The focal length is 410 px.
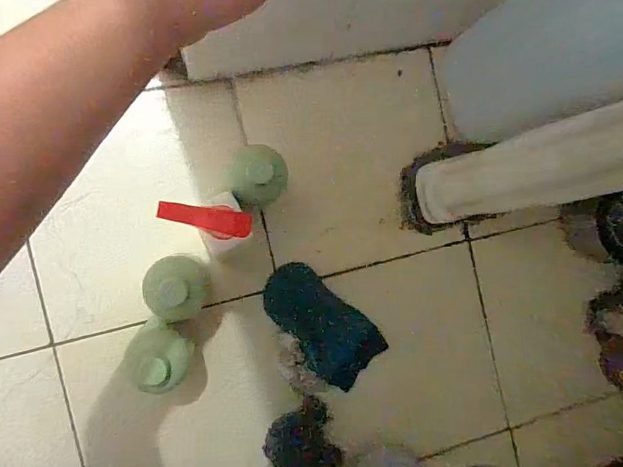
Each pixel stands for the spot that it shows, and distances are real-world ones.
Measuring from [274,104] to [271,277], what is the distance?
24.6cm

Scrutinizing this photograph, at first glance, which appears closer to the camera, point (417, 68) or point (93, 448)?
point (93, 448)

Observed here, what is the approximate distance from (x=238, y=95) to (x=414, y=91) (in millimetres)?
265

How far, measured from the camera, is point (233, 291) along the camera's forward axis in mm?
562

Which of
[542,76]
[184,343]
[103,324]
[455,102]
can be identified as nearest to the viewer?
[184,343]

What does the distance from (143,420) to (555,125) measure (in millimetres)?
627

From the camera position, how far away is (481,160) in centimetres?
52.6

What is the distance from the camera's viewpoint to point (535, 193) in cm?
50.1

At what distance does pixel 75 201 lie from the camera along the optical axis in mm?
519

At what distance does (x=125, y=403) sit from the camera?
21.64 inches

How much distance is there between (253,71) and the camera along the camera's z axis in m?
0.56

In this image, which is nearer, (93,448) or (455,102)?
(93,448)

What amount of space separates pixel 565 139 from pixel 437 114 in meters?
0.22

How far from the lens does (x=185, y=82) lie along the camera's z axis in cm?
54.2

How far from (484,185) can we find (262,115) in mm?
311

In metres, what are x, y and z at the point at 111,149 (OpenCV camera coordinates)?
(-0.259, -0.109, 0.522)

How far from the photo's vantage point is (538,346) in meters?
0.61

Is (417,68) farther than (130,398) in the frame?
Yes

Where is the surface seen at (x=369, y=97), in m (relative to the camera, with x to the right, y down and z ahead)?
(0.086, -0.205, 0.628)

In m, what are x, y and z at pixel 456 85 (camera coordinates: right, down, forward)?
(0.204, -0.210, 0.598)

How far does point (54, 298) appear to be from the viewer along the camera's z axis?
51.4 centimetres

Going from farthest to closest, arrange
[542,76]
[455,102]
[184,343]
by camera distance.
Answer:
[455,102], [542,76], [184,343]

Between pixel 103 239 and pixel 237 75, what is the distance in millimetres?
283
